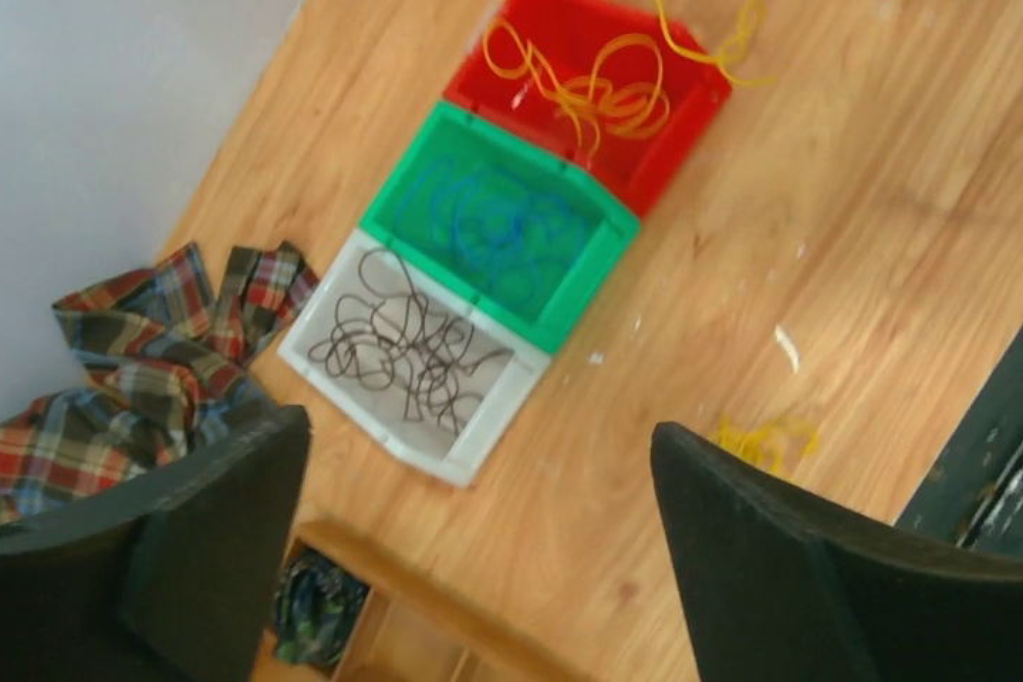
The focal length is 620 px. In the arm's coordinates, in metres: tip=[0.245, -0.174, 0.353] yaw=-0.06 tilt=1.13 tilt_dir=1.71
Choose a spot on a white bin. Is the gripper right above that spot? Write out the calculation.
White bin: pixel (505, 419)
Where the gripper would land: (655, 468)
Gap right in the image ≈ -0.105 m
Gap up in the image ≈ 0.035 m
Image right, in the arm's axes = (cos(yaw), sin(yaw)) = (cos(-0.06), sin(-0.06)) = (0.998, -0.060)
Image up, in the arm's axes = (-sin(yaw), cos(yaw)) = (0.060, 0.998)
Move = gap right · image right + gap up · image up = -0.105 · (0.998, -0.060) + 0.035 · (0.060, 0.998) = (-0.103, 0.041) m
New position = tip + move = (0.245, -0.174) + (-0.103, 0.041) = (0.142, -0.133) m
Length of the move = √((-0.103)² + 0.041²) = 0.111 m
Lined up (within 0.02 m)? 0.111 ≥ 0.02, so no
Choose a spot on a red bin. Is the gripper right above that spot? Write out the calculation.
Red bin: pixel (654, 159)
Where the gripper would land: (655, 468)
Gap right in the image ≈ 0.015 m
Gap up in the image ≈ 0.219 m
Image right, in the arm's axes = (cos(yaw), sin(yaw)) = (cos(-0.06), sin(-0.06)) = (0.998, -0.060)
Image up, in the arm's axes = (-sin(yaw), cos(yaw)) = (0.060, 0.998)
Move = gap right · image right + gap up · image up = 0.015 · (0.998, -0.060) + 0.219 · (0.060, 0.998) = (0.028, 0.218) m
New position = tip + move = (0.245, -0.174) + (0.028, 0.218) = (0.273, 0.044) m
Length of the move = √(0.028² + 0.218²) = 0.220 m
Lined up (within 0.02 m)? 0.220 ≥ 0.02, so no
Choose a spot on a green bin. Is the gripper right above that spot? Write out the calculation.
Green bin: pixel (567, 304)
Where the gripper would land: (655, 468)
Gap right in the image ≈ -0.053 m
Gap up in the image ≈ 0.117 m
Image right, in the arm's axes = (cos(yaw), sin(yaw)) = (cos(-0.06), sin(-0.06)) = (0.998, -0.060)
Image up, in the arm's axes = (-sin(yaw), cos(yaw)) = (0.060, 0.998)
Move = gap right · image right + gap up · image up = -0.053 · (0.998, -0.060) + 0.117 · (0.060, 0.998) = (-0.046, 0.120) m
New position = tip + move = (0.245, -0.174) + (-0.046, 0.120) = (0.199, -0.054) m
Length of the move = √((-0.046)² + 0.120²) = 0.129 m
Lined up (within 0.02 m)? 0.129 ≥ 0.02, so no
